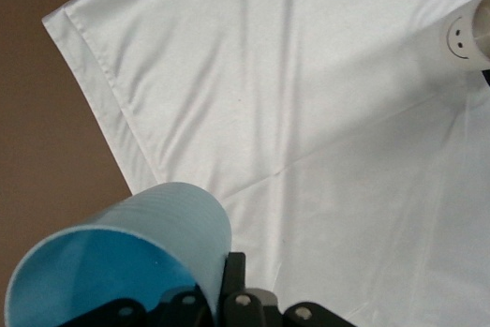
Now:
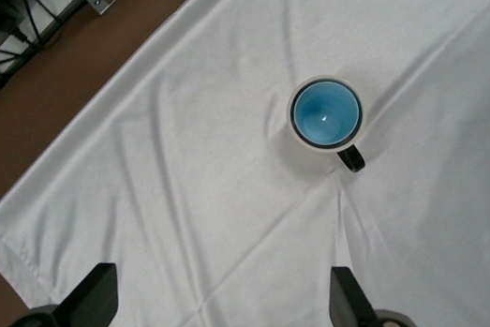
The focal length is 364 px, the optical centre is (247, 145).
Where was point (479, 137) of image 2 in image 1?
out of view
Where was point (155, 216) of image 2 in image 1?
[261, 68]
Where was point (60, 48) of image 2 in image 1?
out of view
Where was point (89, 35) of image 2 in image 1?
out of view
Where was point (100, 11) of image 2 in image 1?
out of view
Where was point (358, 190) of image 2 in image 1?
[477, 114]
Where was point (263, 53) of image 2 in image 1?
out of view
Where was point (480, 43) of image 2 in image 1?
out of view
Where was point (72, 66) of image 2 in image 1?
out of view
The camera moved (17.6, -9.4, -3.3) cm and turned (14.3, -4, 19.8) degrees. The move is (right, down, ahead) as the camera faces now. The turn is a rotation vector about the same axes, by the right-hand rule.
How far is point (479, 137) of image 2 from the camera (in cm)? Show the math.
In image 1: out of view, so can't triangulate
Depth by eye ≈ 48.3 cm
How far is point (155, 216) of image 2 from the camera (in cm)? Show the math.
In image 1: (261, 68)
Lens distortion: small
Without the rotation = (261, 68) rotated by (-14.3, 4, -19.8) degrees = (275, 154)
Shift in x = 275 − 155 = 120 px
Pixels from centre = 275 − 247 = 28 px
Depth = (focal length × move right − pixels from centre × move ahead) / shift = (364 × 17.6 − 28 × (-3.3)) / 120 = (6406.4 − (-92.4)) / 120 = 6498.8 / 120 = 54.2 cm
